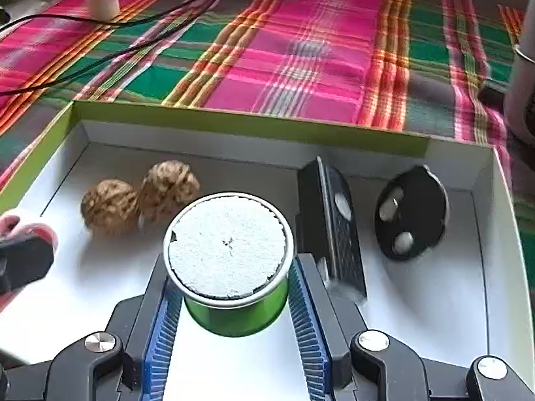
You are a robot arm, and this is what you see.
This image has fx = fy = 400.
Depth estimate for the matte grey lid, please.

9.7 cm

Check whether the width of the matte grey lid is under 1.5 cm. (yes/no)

no

